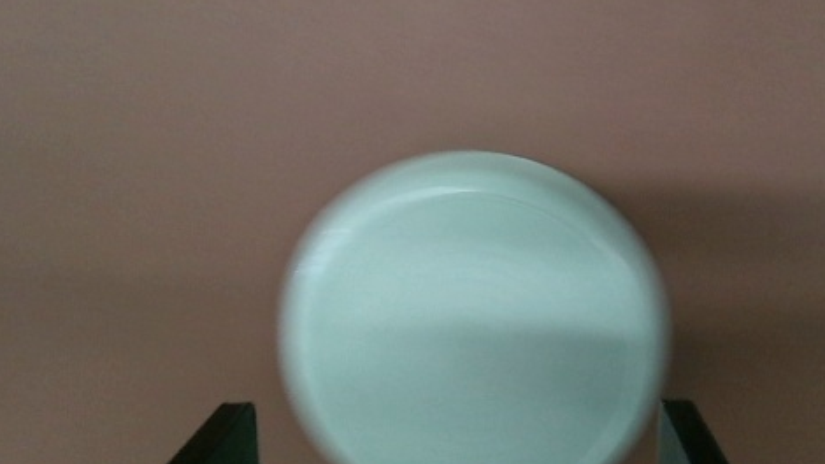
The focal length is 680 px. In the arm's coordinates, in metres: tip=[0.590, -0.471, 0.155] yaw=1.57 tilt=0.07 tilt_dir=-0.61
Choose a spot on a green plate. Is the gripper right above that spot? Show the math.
Green plate: pixel (469, 327)
Where the gripper would land: (491, 250)
Gap right in the image: about -0.011 m
Gap up in the image: about -0.036 m
Image right, in the arm's axes = (cos(yaw), sin(yaw)) = (cos(1.57), sin(1.57)) = (0.001, 1.000)
Image up, in the arm's axes = (-sin(yaw), cos(yaw)) = (-1.000, 0.001)
Move = gap right * image right + gap up * image up = -0.011 * (0.001, 1.000) + (-0.036) * (-1.000, 0.001) = (0.036, -0.011) m
Target = tip + move = (0.590, -0.471) + (0.036, -0.011) = (0.626, -0.482) m
Length of the move = sqrt(0.036^2 + (-0.011)^2) = 0.038 m
Lined up (within 0.02 m)? 0.038 >= 0.02, so no
